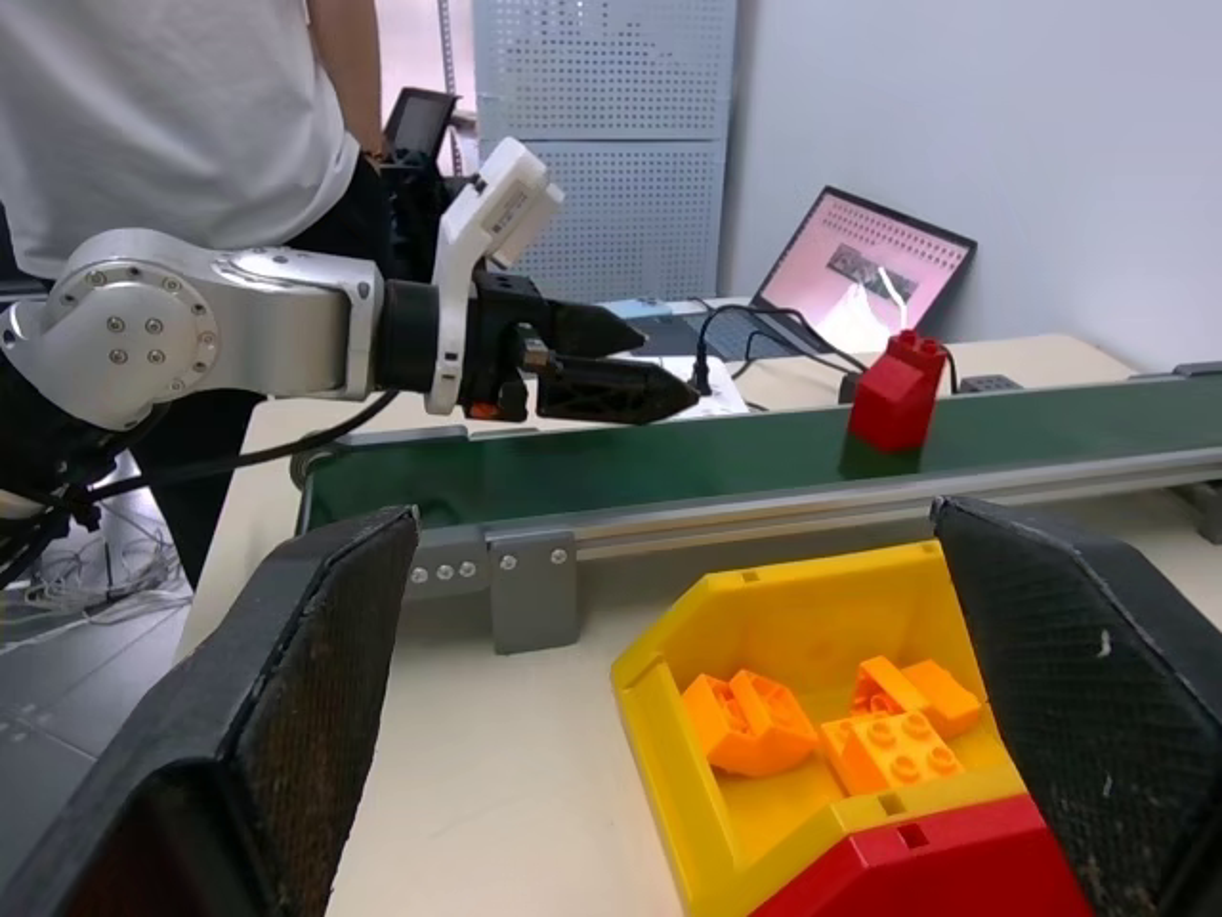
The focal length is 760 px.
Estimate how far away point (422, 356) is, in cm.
31.2
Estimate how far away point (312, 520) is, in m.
0.343
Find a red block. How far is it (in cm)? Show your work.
Position in the image: (898, 390)
Endpoints: (881, 450), (912, 333)
Size in pixels = sqrt((912 - 881)**2 + (450 - 333)**2) = 121 px
Real size ~ 6.4 cm
Distance = focal length * real size / size in pixels = 760 * 6.4 / 121 = 40.2 cm
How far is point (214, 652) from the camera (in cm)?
6.4
